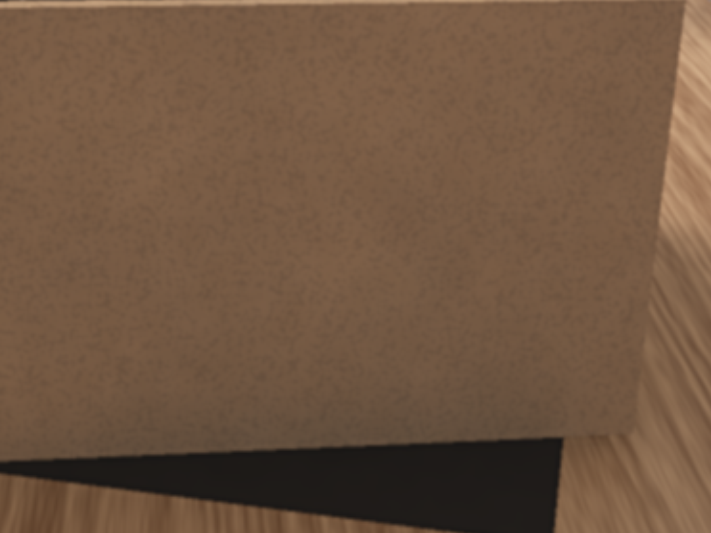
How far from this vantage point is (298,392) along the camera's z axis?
2.201ft

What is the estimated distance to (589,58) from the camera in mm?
605

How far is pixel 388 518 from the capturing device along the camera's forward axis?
64.0cm

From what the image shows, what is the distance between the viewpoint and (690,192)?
0.95m

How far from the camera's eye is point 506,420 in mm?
690

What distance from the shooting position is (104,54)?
585 mm

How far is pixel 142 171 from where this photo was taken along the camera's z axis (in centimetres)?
61.1

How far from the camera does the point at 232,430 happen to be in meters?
0.68

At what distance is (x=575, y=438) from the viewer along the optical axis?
700mm
